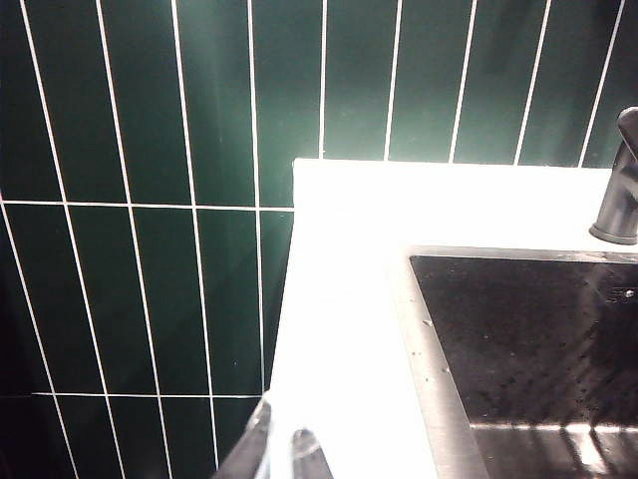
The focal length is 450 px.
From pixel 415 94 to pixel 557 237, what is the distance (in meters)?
0.219

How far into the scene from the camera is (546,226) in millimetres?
517

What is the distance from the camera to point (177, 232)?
56.3 cm

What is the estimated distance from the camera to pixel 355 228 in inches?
19.13

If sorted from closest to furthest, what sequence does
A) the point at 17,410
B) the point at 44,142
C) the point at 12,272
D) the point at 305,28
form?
the point at 305,28
the point at 44,142
the point at 12,272
the point at 17,410

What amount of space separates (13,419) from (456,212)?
0.711 m

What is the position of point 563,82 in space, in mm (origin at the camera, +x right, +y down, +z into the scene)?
(258, -173, 497)

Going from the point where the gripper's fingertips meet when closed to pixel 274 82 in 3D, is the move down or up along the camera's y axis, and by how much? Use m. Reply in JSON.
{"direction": "up", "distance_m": 0.210}

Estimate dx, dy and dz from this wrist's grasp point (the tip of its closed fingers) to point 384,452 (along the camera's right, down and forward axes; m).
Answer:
(0.037, 0.066, 0.127)

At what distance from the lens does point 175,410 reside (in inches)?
26.72

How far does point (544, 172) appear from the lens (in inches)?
20.97

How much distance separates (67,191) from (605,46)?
24.64 inches

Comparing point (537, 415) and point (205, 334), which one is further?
point (205, 334)

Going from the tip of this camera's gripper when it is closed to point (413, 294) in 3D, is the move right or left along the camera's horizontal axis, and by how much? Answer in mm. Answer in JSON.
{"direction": "right", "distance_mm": 77}

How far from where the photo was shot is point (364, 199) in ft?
1.765

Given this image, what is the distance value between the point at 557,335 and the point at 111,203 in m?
0.520

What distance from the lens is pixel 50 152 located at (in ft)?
1.717

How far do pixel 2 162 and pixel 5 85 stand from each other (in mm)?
89

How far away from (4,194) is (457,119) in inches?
21.24

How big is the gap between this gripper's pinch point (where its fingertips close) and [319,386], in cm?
17.6

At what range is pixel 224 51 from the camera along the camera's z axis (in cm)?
48.2

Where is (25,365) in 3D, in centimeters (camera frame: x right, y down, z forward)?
(-42.7, 17.7, 64.2)

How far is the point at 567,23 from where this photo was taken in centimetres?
47.3

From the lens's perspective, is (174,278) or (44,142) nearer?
(44,142)

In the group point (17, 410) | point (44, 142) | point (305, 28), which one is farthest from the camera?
point (17, 410)

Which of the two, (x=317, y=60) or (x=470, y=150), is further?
(x=470, y=150)

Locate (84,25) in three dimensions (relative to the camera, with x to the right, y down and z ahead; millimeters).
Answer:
(-252, -223, 471)
